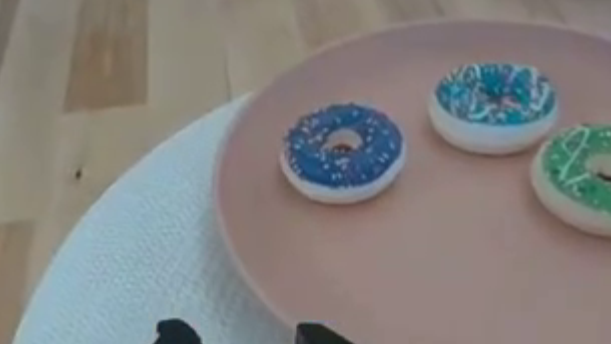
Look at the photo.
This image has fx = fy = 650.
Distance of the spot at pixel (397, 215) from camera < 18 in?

yes

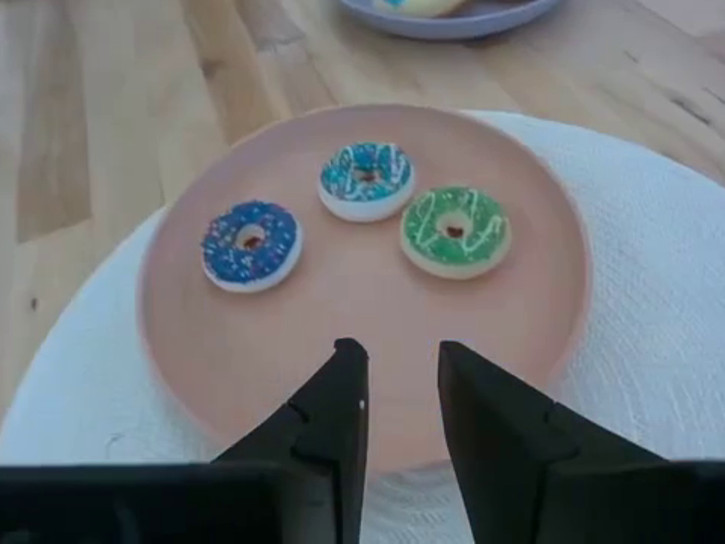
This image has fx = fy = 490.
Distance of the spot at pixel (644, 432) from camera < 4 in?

no

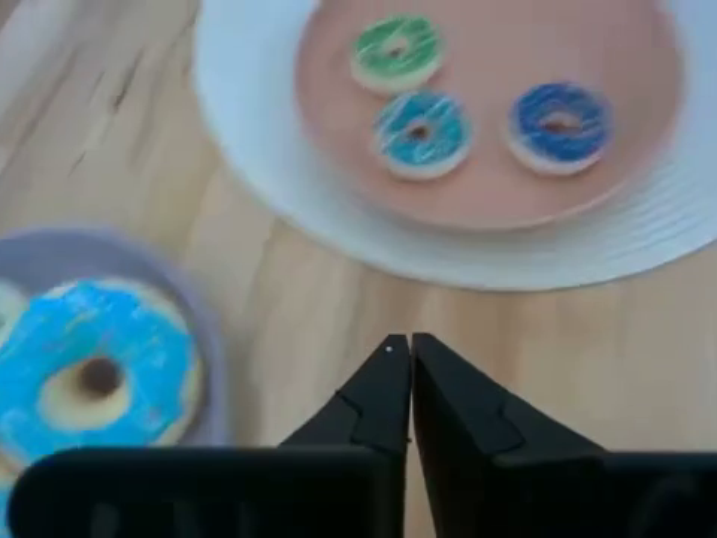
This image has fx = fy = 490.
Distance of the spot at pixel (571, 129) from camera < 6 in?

no

